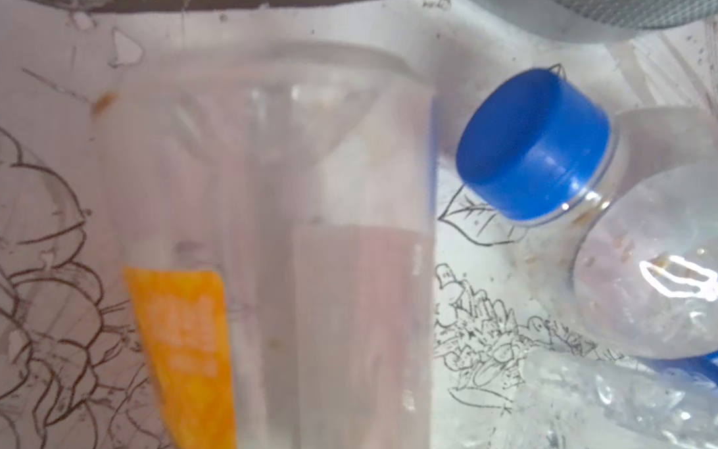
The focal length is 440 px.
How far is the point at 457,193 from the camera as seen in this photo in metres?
0.142

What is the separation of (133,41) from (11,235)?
0.049 metres

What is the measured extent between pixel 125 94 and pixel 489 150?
0.087 meters

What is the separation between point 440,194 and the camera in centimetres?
13.8

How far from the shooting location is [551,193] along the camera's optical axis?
0.110m

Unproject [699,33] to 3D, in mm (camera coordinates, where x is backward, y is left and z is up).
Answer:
(-194, -129, 67)

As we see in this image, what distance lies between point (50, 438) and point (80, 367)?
0.054 ft

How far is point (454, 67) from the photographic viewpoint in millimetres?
140

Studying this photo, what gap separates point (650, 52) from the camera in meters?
0.181

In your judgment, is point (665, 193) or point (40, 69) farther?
point (665, 193)

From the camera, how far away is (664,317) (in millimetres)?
121

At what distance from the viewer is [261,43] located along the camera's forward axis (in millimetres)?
112

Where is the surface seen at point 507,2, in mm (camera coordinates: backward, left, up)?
(-139, -41, 59)

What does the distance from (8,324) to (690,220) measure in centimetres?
16.1

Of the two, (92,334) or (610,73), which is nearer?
(92,334)

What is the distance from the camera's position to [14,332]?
0.288ft

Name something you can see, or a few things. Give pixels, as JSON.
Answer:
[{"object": "orange label", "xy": [189, 367]}]

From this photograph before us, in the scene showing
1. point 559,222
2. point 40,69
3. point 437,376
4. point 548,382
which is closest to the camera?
point 40,69
